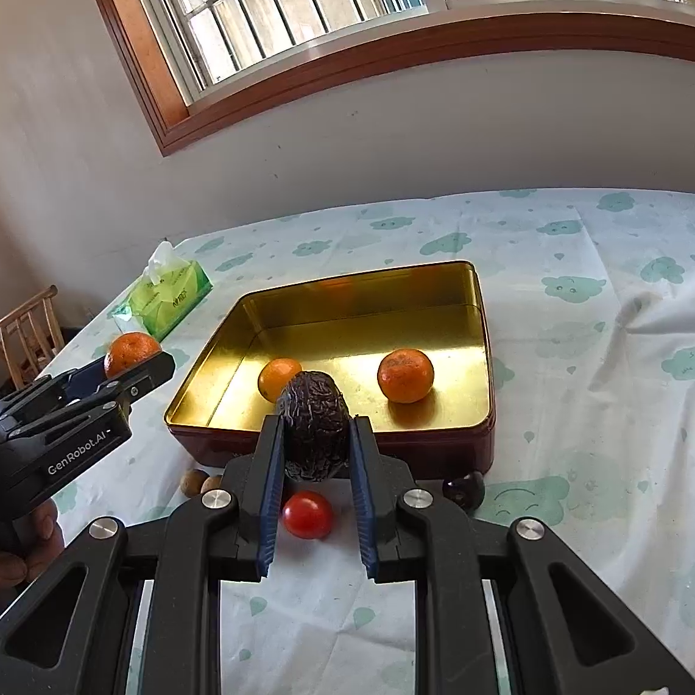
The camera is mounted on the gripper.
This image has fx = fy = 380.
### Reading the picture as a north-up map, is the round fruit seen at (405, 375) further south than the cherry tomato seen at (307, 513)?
no

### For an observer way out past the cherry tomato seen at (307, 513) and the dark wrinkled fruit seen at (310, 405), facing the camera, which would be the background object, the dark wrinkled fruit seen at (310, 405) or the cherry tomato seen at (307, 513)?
the dark wrinkled fruit

